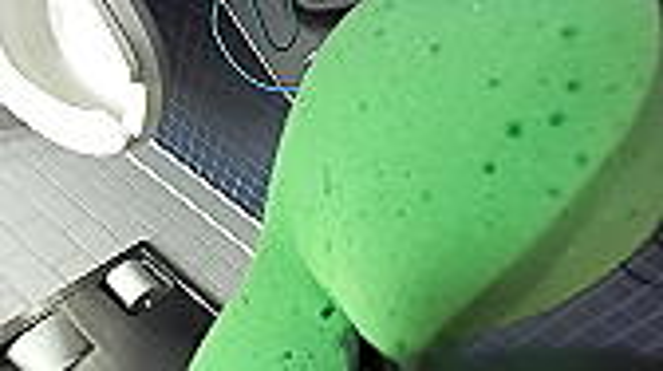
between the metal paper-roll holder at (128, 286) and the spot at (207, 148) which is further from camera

The spot at (207, 148)

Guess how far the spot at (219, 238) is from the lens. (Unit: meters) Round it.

About 0.99 meters

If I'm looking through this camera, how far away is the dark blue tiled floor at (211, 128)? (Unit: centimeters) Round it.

About 103 centimeters

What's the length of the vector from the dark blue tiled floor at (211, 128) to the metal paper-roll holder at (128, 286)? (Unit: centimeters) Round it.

About 48 centimeters

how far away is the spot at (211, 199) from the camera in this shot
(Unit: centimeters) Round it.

About 109 centimeters

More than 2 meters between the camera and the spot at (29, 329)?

No

